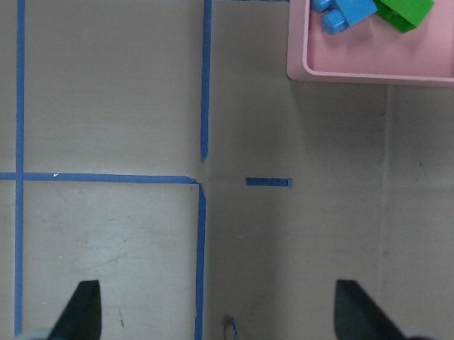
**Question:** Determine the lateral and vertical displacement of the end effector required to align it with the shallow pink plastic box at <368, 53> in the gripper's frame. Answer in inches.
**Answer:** It's 8.4in right and 5.6in up in the gripper's frame.

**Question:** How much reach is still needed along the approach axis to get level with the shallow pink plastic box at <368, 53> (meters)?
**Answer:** Around 0.356m to go.

